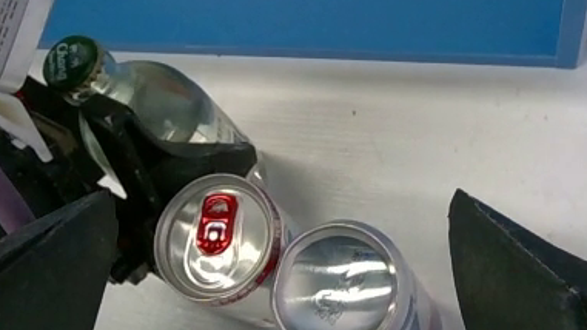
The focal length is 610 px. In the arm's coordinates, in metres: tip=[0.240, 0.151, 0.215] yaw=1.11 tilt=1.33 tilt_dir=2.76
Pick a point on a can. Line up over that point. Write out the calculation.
Can: pixel (224, 233)
Where the gripper would land: (357, 275)
Offset right in the image ≈ -0.051 m
Offset up in the image ≈ 0.018 m
Image right, in the arm's axes = (cos(yaw), sin(yaw)) = (cos(1.11), sin(1.11)) = (0.445, 0.896)
Image up, in the arm's axes = (-sin(yaw), cos(yaw)) = (-0.896, 0.445)
Move = offset right · image right + offset up · image up = -0.051 · (0.445, 0.896) + 0.018 · (-0.896, 0.445) = (-0.039, -0.038) m
Target = tip + move = (0.240, 0.151) + (-0.039, -0.038) = (0.201, 0.113) m
Length of the move = √((-0.039)² + (-0.038)²) = 0.054 m
Lined up before moving (within 0.02 m)? 0.054 ≥ 0.02, so no
